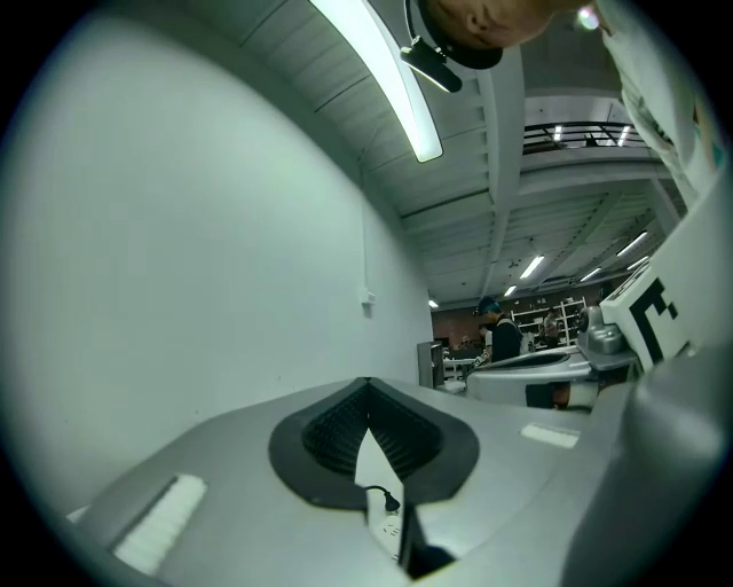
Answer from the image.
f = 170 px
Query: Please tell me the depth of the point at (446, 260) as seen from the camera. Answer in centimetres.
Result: It's 338.8 centimetres away.
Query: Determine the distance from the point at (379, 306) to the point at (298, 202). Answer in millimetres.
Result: 766 millimetres
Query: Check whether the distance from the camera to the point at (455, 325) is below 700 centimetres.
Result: yes
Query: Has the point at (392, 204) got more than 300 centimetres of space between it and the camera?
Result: no
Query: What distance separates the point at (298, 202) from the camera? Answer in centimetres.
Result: Maybe 65.5 centimetres.
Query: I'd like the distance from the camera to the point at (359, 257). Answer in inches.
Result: Close to 39.7 inches.
